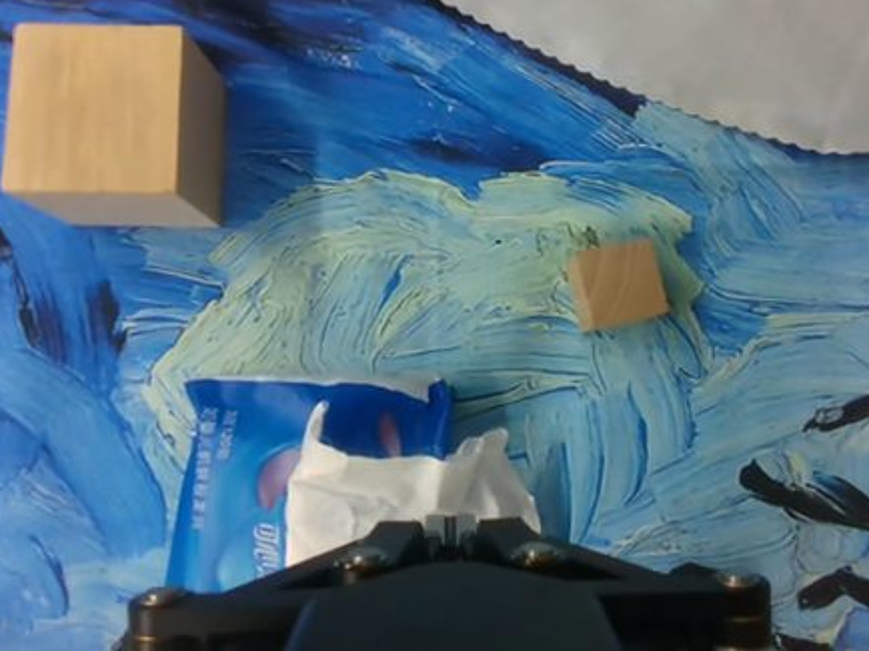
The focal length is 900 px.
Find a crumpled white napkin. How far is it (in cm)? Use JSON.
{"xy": [401, 495], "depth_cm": 29.0}
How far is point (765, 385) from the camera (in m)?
0.36
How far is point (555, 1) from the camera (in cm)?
37.0
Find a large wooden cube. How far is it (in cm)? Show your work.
Location: (115, 121)
Edges: (6, 122), (224, 127)
Apparent span = sqrt((224 - 6)^2 + (127 - 122)^2) = 218 px
True span ≈ 7.7 cm
Depth = focal length * true span / apparent span = 900 * 7.7 / 218 = 31.8 cm
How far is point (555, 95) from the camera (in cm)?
37.0
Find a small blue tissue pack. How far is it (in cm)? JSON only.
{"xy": [231, 501], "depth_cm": 29.7}
